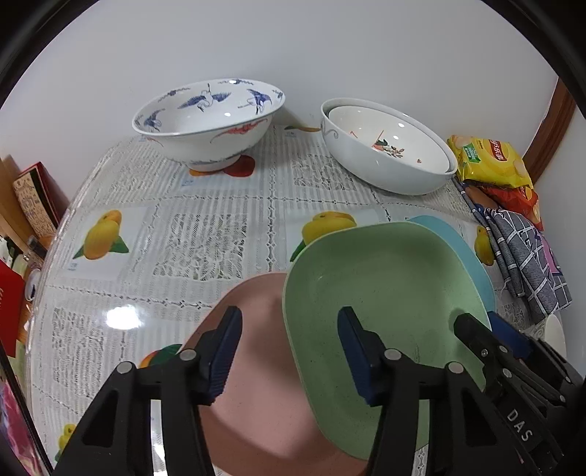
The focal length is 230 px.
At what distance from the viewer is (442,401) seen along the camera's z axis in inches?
2.08

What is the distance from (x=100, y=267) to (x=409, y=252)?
10.88 inches

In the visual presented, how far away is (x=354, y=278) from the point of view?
0.143m

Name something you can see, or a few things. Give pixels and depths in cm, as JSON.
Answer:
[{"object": "green plate", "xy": [385, 282], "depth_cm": 14.4}, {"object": "pink plate", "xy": [256, 385], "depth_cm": 13.5}, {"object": "blue plate", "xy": [462, 249], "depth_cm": 19.6}, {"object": "blue-and-white bowl", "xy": [209, 121], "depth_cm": 27.1}]

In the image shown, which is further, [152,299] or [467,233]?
[467,233]

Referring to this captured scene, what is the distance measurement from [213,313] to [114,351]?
103 mm

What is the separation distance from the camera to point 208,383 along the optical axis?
67 millimetres

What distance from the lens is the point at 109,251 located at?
176 mm

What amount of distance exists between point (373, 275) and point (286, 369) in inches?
3.43

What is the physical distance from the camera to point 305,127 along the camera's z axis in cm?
33.0

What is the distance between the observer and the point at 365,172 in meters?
0.225

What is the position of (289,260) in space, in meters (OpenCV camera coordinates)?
(0.000, 0.005, 0.185)

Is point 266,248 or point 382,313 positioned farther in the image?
point 266,248

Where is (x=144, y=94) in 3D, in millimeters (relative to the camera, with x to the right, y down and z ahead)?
(-240, -265, 241)

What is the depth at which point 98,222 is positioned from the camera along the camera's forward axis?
0.191 metres

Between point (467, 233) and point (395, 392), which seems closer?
point (395, 392)

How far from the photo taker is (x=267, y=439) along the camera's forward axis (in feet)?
0.380

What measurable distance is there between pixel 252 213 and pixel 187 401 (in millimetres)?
186
